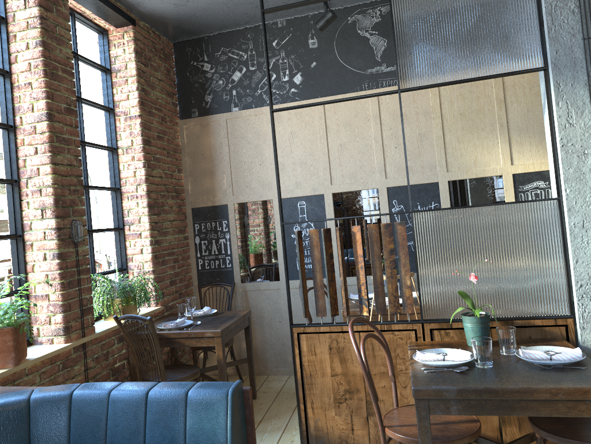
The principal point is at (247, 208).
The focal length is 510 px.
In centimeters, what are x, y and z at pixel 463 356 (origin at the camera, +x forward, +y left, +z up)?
(230, -98, -67)

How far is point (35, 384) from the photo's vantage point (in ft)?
9.15

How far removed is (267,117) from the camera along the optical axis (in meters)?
4.79

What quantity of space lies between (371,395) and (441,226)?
3.23ft

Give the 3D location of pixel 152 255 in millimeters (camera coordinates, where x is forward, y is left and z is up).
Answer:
(4261, 796, -388)

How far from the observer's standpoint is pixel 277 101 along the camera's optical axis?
479 centimetres

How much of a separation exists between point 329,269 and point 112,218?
2.12m

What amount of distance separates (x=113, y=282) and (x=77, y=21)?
6.81ft

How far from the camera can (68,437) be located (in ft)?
6.69

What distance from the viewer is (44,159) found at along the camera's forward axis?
3.12 metres

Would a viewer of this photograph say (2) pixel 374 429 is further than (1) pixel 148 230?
No

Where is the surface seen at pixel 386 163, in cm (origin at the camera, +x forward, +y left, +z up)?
(450, -123, 40)

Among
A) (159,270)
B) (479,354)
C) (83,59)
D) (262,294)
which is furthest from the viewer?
(262,294)

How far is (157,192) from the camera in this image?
4.47 metres

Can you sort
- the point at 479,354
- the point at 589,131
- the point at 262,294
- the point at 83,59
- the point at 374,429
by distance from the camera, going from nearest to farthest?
1. the point at 479,354
2. the point at 589,131
3. the point at 374,429
4. the point at 83,59
5. the point at 262,294

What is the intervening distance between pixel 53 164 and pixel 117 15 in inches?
63.5

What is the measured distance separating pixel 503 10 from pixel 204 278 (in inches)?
133

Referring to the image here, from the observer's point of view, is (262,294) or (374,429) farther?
(262,294)

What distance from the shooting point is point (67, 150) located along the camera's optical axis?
327cm

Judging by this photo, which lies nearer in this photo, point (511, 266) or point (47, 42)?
point (511, 266)

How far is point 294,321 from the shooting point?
15.5 ft

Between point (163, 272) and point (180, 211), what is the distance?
722 mm

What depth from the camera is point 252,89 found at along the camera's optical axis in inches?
191
